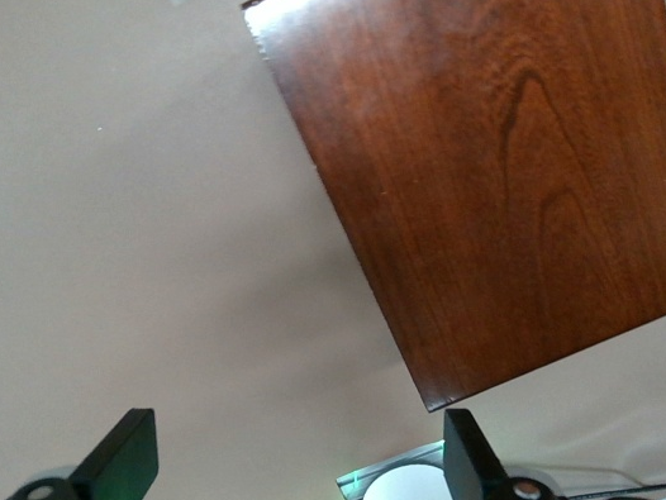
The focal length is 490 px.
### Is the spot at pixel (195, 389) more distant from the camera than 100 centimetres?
no

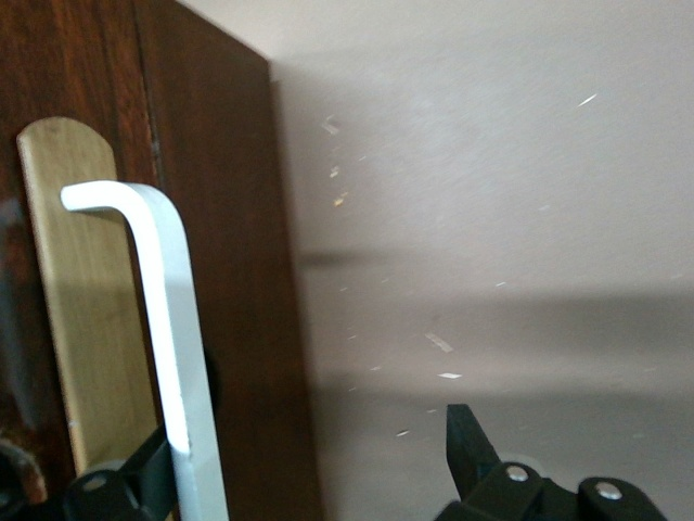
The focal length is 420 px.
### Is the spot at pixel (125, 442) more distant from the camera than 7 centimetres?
yes

